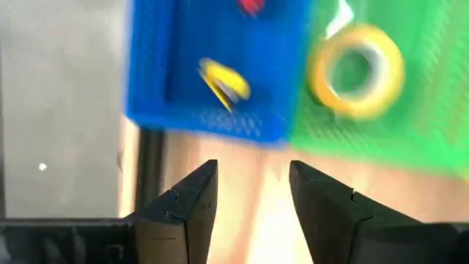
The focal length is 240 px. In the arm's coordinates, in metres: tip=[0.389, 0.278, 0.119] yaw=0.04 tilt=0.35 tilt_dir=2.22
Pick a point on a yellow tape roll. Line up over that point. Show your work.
Yellow tape roll: at (357, 70)
Spot straight below the gripper: (272, 147)
Error right in the picture ≈ 0.065 m
Error up in the picture ≈ 0.062 m
Picture right, in the arm's axes = (cos(yaw), sin(yaw)) = (cos(0.04), sin(0.04)) = (0.999, 0.040)
Picture up, in the arm's axes = (-sin(yaw), cos(yaw)) = (-0.040, 0.999)
Move = error right · picture right + error up · picture up = 0.065 · (0.999, 0.040) + 0.062 · (-0.040, 0.999) = (0.062, 0.065) m
Target = tip + move = (0.389, 0.278) + (0.062, 0.065) = (0.451, 0.343) m
Distance to move = √(0.062² + 0.065²) = 0.090 m
Lined up already (within 0.02 m)? 0.090 ≥ 0.02, so no
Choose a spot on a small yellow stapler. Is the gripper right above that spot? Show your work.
Small yellow stapler: at (223, 81)
Spot straight below the gripper: (272, 147)
Error right in the picture ≈ -0.038 m
Error up in the picture ≈ 0.056 m
Picture right, in the arm's axes = (cos(yaw), sin(yaw)) = (cos(0.04), sin(0.04)) = (0.999, 0.040)
Picture up, in the arm's axes = (-sin(yaw), cos(yaw)) = (-0.040, 0.999)
Move = error right · picture right + error up · picture up = -0.038 · (0.999, 0.040) + 0.056 · (-0.040, 0.999) = (-0.040, 0.054) m
Target = tip + move = (0.389, 0.278) + (-0.040, 0.054) = (0.349, 0.332) m
Distance to move = √((-0.040)² + 0.054²) = 0.067 m
Lined up (within 0.02 m)? 0.067 ≥ 0.02, so no
